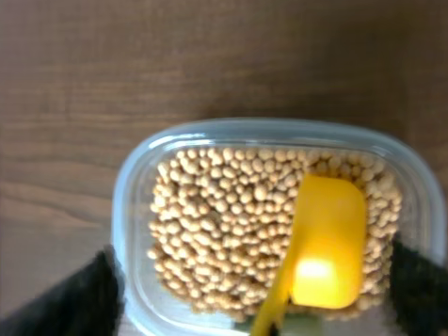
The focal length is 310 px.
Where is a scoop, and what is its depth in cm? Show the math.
Pixel: (327, 244)
Opposite edges: (286, 253), (363, 280)
Size in the image = √((363 − 286)² + (280 − 253)²) = 82 px
Real size ≈ 4.0 cm
Distance = focal length × real size / size in the image = 310 × 4.0 / 82 = 15.1 cm
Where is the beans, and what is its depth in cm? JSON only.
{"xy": [217, 223], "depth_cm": 16.5}
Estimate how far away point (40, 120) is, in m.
0.24
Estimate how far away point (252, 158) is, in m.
0.17
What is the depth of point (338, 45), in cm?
20.8
